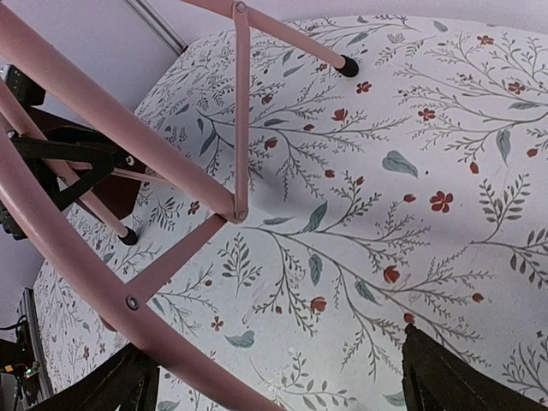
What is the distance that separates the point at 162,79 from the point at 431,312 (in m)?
0.644

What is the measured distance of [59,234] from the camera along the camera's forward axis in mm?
72

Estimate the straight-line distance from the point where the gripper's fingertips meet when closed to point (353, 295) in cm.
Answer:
10.0

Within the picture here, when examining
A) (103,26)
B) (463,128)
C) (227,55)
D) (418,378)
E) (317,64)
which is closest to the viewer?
(418,378)

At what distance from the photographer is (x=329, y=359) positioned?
0.549ft

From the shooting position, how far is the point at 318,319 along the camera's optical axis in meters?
0.184

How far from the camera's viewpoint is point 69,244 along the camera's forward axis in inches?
2.89

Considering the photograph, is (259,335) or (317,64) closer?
(259,335)

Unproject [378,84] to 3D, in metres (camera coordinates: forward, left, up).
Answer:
(0.254, -0.099, 0.115)

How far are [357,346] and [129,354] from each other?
0.448 feet

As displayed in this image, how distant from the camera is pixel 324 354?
17.0cm

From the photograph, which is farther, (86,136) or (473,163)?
(86,136)

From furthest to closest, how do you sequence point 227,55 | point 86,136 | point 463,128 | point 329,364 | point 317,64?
point 227,55 → point 317,64 → point 86,136 → point 463,128 → point 329,364

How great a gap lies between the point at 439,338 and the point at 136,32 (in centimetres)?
78.2

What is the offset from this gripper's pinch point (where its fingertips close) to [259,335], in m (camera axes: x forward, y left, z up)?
(0.106, 0.013, -0.044)

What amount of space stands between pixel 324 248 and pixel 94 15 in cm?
69.3

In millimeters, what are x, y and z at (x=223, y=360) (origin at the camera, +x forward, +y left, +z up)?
(203, 41, -123)

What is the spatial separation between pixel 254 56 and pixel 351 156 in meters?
0.266

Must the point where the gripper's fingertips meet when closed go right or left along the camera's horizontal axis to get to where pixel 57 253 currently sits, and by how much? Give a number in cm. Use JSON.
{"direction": "left", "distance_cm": 6.7}

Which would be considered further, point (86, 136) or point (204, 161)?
point (204, 161)

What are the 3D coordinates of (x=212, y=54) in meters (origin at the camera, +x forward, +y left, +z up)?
(0.491, 0.118, 0.280)

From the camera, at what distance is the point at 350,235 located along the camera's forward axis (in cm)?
20.1

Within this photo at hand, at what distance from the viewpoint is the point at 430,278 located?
0.159m

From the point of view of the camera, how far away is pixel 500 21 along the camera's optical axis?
0.689 ft

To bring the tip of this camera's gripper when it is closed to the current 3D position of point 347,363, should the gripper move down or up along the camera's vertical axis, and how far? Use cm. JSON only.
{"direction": "down", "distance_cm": 4.8}

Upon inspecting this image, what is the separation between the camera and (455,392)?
58mm

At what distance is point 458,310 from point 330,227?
0.356 ft
